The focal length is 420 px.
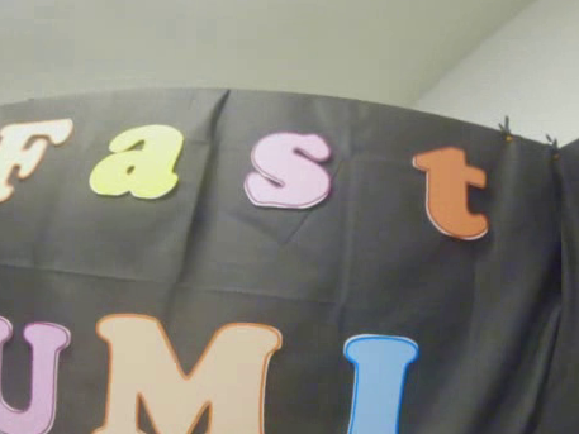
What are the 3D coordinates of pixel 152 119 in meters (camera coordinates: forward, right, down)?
(1.026, -0.354, -0.314)

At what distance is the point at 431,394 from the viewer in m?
0.775

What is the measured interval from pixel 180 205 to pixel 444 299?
0.647 meters

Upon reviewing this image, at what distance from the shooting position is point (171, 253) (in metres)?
0.841

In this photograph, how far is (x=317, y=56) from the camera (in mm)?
2225

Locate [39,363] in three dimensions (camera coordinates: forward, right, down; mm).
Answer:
(694, -538, 319)

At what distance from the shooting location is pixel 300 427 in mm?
707

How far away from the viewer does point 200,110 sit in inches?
41.37

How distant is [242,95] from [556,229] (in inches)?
37.17

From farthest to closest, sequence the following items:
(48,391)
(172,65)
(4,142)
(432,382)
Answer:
1. (172,65)
2. (4,142)
3. (432,382)
4. (48,391)

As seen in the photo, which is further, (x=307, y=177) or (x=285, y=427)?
(x=307, y=177)

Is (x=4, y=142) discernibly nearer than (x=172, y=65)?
Yes

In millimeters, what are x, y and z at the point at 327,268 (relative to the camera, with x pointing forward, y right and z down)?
(869, 82, 126)

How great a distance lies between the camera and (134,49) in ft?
6.710

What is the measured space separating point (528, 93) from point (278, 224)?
4.225ft

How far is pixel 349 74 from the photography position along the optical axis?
2.350 m

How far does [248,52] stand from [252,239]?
175.0 centimetres

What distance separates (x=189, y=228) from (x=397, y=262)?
46.7cm

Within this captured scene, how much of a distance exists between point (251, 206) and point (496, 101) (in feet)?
4.538

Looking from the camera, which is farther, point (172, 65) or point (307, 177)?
point (172, 65)

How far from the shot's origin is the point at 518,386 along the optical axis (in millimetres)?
785

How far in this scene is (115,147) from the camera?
963 mm

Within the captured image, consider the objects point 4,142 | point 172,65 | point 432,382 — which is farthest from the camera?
point 172,65
